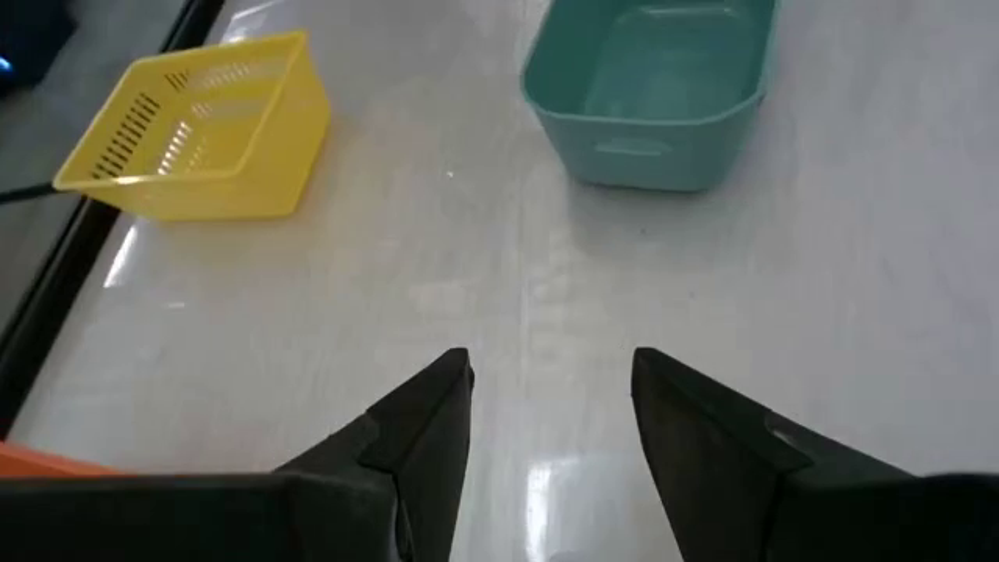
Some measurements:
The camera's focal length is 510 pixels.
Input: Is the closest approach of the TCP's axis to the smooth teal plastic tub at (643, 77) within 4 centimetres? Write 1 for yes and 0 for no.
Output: 0
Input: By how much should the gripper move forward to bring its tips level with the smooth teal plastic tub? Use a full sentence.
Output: The fingertips would draw even with the smooth teal plastic tub after a forward move of 21.3 centimetres.
